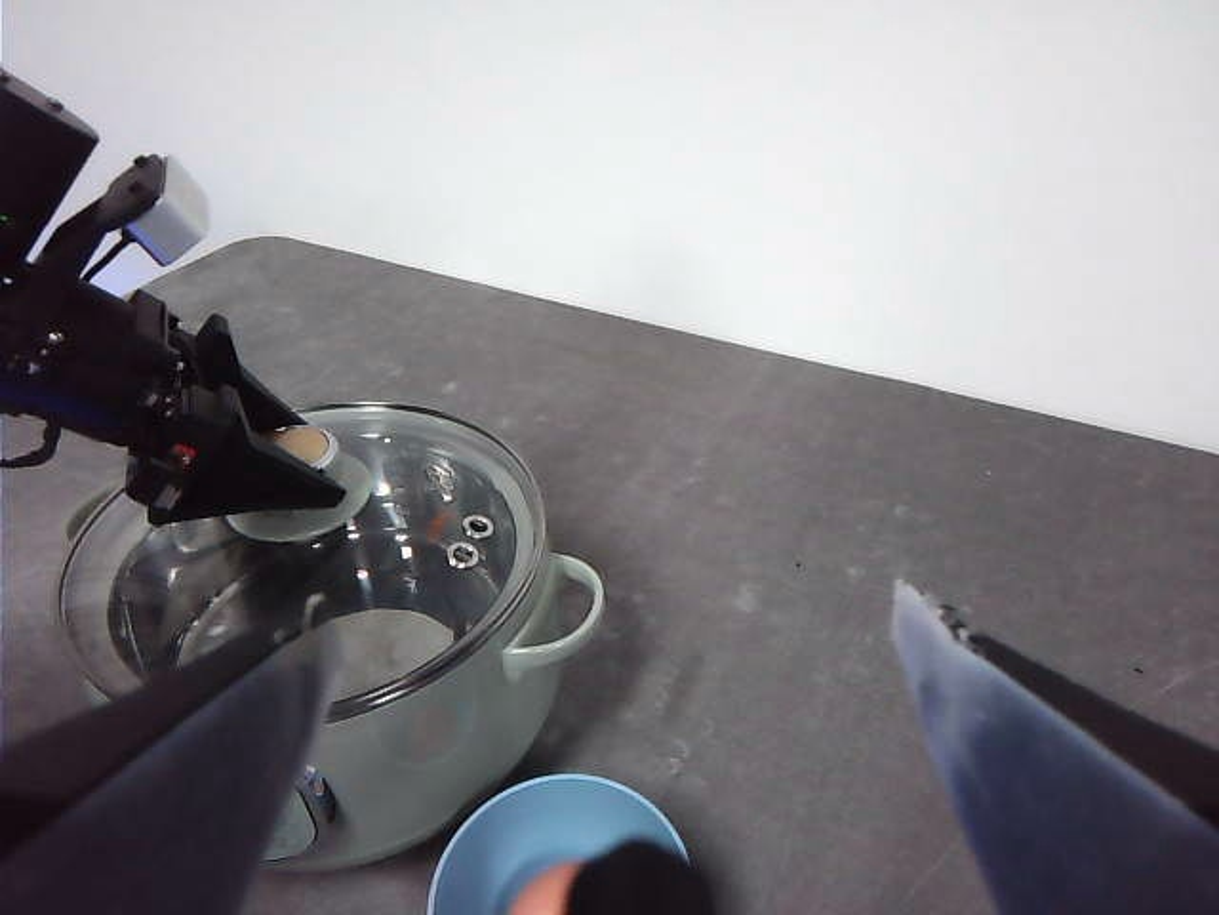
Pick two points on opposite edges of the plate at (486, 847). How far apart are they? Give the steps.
Physical size ≈ 10.6 cm
Edge pixels: (432, 873), (655, 804)
Size in pixels = √((655 - 432)² + (873 - 804)²) = 233 px
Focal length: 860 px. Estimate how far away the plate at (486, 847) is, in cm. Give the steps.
Distance = focal length × physical size / size in pixels = 860 × 10.6 / 233 = 39.1 cm
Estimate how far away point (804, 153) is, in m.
0.733
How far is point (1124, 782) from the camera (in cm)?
8.5
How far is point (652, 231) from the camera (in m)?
0.837
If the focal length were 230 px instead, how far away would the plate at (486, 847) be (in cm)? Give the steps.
Distance = focal length × physical size / size in pixels = 230 × 10.6 / 233 = 10.5 cm
